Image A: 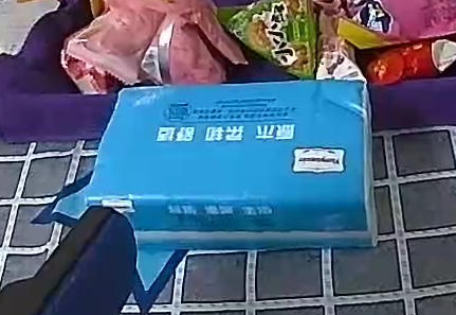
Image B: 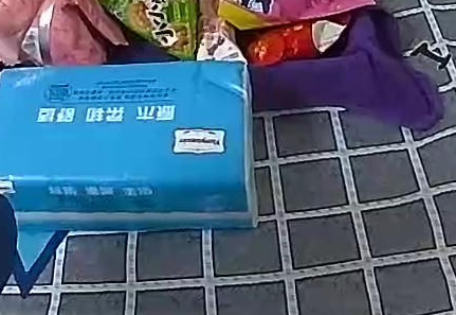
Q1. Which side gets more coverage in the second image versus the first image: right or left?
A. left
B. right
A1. B. right

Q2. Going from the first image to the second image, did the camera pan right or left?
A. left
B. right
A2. B. right

